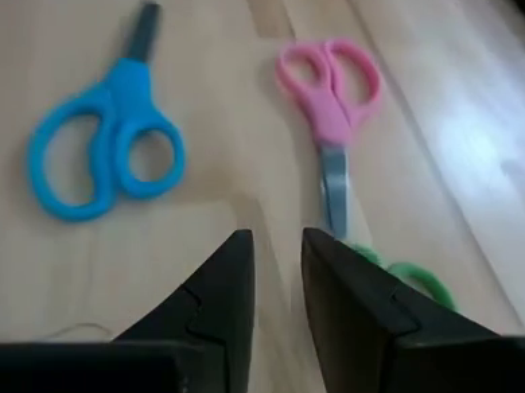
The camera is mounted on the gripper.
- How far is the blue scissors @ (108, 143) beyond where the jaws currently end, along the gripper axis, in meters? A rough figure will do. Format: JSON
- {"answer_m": 0.08}
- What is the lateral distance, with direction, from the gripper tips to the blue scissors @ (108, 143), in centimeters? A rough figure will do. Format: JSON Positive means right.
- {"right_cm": -7}
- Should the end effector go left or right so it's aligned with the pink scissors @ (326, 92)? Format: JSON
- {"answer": "right"}
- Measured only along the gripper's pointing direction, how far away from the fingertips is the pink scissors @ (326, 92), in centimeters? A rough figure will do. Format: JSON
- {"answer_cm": 13}
